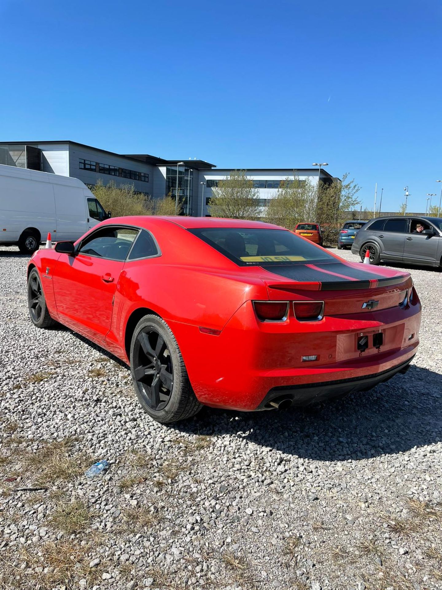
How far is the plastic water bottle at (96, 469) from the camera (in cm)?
257.4
